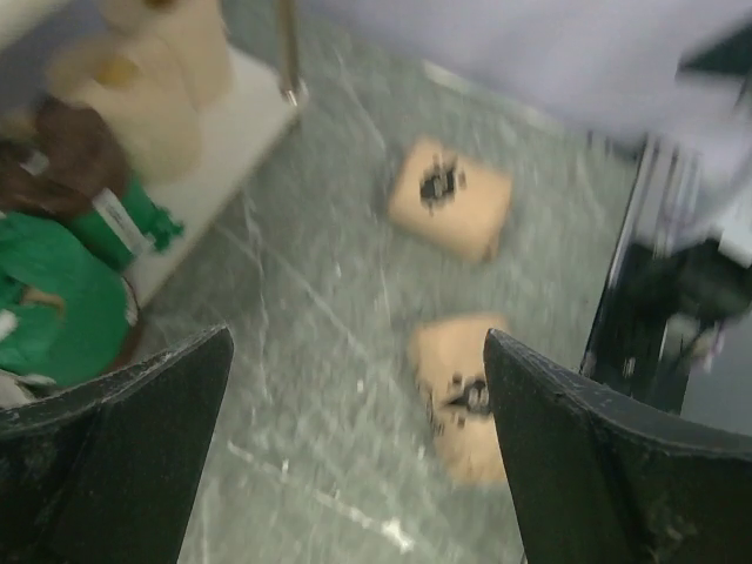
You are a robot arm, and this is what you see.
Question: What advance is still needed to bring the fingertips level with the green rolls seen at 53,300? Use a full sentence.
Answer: The fingertips would draw level with the green rolls seen at 53,300 after a forward move of 11 centimetres.

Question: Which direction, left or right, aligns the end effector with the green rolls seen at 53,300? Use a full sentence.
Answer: With respect to the fingers, the green rolls seen at 53,300 are located on the left.

